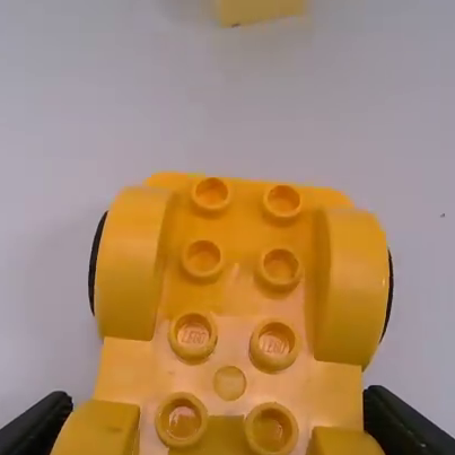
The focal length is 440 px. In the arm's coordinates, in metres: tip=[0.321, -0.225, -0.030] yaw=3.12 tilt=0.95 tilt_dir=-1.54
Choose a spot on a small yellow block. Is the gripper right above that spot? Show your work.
Small yellow block: at (244, 0)
Spot straight below the gripper: (217, 413)
Gap right in the picture: about 0.011 m
Gap up in the picture: about 0.137 m
Picture right, in the arm's axes = (cos(yaw), sin(yaw)) = (cos(3.12), sin(3.12)) = (-1.000, 0.022)
Picture up, in the arm's axes = (-sin(yaw), cos(yaw)) = (-0.022, -1.000)
Move = gap right * picture right + gap up * picture up = 0.011 * (-1.000, 0.022) + 0.137 * (-0.022, -1.000) = (-0.014, -0.137) m
Goal = tip + move = (0.321, -0.225) + (-0.014, -0.137) = (0.307, -0.362) m
Distance to move = sqrt((-0.014)^2 + (-0.137)^2) = 0.138 m
Lined up (within 0.02 m)? 0.138 >= 0.02, so no
